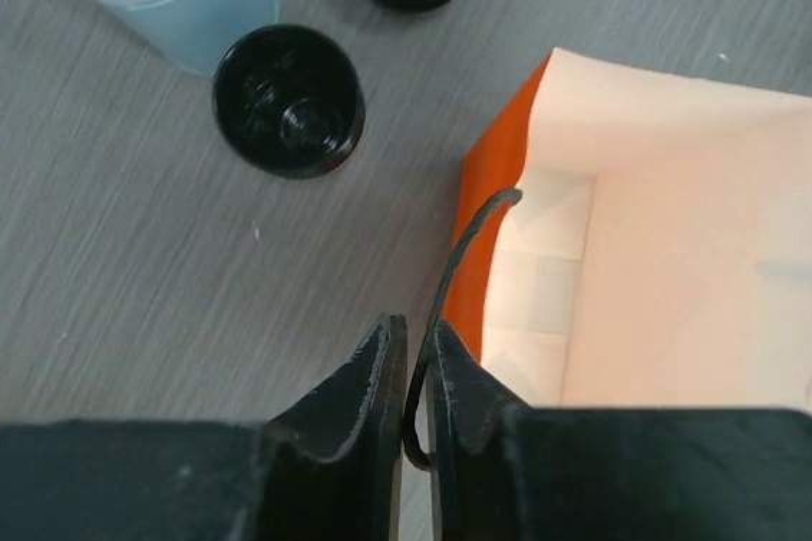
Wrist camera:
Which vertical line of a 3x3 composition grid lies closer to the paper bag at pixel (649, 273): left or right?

right

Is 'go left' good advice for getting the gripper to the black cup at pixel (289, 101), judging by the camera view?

yes

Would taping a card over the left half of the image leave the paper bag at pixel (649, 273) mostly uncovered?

yes

